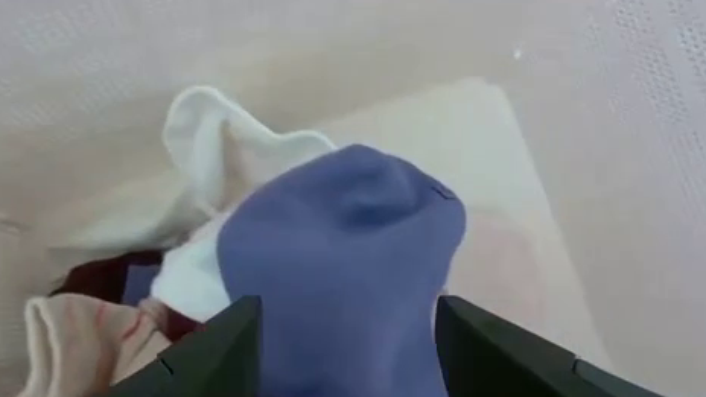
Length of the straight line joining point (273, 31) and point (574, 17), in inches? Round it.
7

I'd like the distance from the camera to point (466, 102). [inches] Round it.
14

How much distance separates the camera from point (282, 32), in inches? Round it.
8

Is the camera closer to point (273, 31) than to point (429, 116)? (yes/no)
yes

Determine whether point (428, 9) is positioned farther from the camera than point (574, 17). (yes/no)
no

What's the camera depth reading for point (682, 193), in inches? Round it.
10

